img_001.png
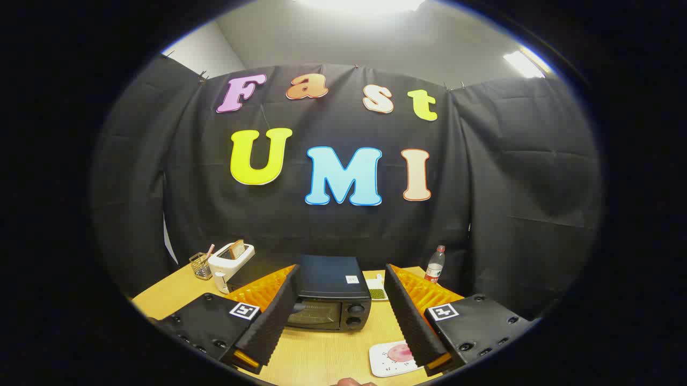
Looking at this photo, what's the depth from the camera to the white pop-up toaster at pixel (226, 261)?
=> Around 0.399 metres
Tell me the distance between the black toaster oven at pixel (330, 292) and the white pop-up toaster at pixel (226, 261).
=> Around 0.348 metres
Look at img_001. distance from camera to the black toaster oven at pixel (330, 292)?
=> Around 0.322 metres
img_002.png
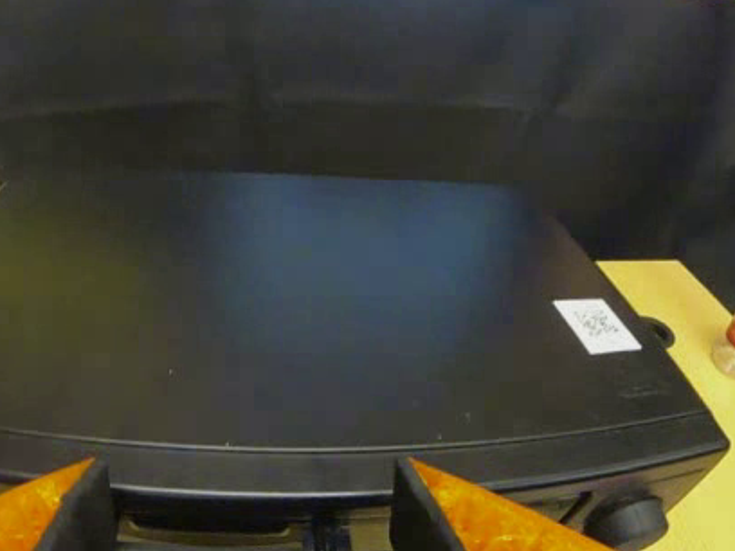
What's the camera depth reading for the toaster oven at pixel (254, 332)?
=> Around 0.206 metres
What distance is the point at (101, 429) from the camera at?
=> Around 0.153 metres
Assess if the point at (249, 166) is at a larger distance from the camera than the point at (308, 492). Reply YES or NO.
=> YES
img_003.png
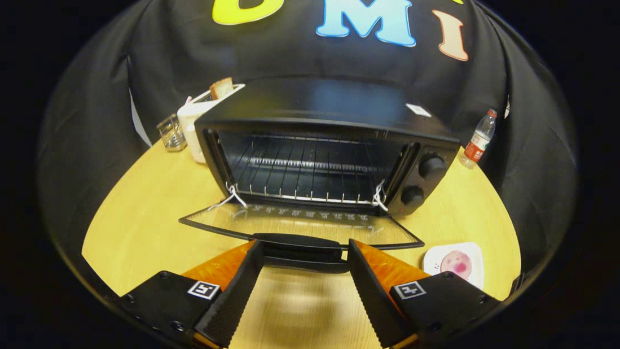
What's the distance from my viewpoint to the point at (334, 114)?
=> Around 0.184 metres
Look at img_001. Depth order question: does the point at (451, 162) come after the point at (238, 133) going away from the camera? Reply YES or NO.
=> YES
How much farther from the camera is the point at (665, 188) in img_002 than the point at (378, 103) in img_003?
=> 0.478 metres
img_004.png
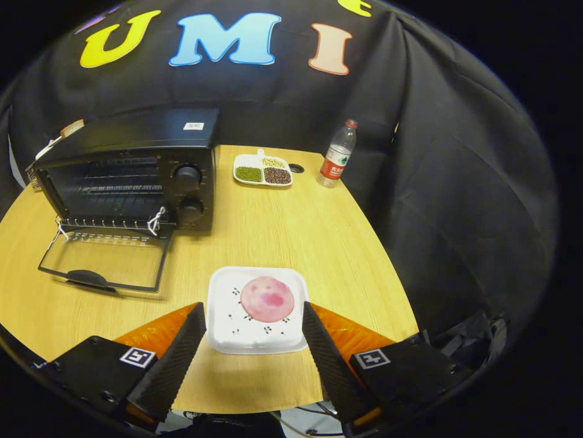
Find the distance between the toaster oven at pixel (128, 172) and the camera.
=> Around 0.356 metres
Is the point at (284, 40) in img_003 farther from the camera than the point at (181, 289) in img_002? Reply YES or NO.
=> YES
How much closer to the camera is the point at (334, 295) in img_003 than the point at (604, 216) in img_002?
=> 0.504 metres
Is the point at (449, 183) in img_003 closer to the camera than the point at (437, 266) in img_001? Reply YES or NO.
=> YES
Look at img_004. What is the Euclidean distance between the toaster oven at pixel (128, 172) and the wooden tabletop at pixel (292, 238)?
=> Around 0.424 metres
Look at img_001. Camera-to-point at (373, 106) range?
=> Around 0.792 metres
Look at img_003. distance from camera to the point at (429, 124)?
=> Around 0.185 metres
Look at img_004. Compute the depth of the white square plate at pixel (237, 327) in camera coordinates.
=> Around 0.237 metres
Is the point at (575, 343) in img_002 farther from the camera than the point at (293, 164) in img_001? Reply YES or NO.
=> NO
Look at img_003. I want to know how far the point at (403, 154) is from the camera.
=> Around 0.196 metres
